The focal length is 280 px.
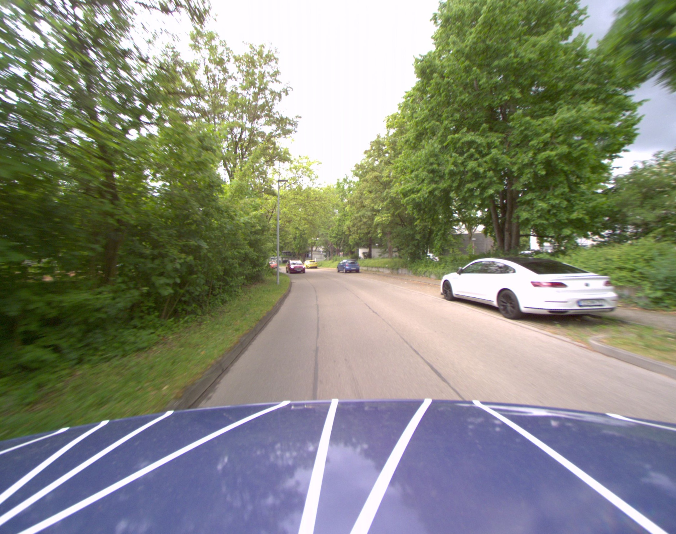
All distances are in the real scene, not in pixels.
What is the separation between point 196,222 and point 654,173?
14257 millimetres

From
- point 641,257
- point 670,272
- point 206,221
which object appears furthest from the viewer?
point 641,257

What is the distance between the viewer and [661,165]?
382 inches

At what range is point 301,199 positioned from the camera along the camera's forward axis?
2618 centimetres

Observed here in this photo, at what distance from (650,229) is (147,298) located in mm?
15710

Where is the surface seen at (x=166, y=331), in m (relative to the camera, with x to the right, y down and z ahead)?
(-3.33, 1.24, 5.31)

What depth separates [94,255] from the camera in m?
3.94

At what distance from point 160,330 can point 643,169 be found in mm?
15105

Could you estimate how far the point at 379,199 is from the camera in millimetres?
20552

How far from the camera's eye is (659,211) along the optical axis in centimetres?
946

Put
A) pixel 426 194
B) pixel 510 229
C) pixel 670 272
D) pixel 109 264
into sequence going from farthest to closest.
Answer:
pixel 510 229 → pixel 426 194 → pixel 670 272 → pixel 109 264

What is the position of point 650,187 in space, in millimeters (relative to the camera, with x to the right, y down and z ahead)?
(10583, -2689, 9390)

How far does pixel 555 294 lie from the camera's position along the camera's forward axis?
5.43 metres

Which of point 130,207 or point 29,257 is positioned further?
point 130,207

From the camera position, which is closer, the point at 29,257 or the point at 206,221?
the point at 29,257

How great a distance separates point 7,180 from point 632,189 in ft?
51.4

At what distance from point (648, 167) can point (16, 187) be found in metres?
16.7

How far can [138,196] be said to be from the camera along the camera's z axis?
13.6 ft

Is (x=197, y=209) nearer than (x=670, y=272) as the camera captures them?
Yes

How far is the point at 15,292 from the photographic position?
10.4 feet

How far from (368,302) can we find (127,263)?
741 centimetres

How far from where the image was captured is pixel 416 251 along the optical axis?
67.5 feet

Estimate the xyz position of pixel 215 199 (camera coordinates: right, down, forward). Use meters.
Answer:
(-2.42, -1.33, 5.37)
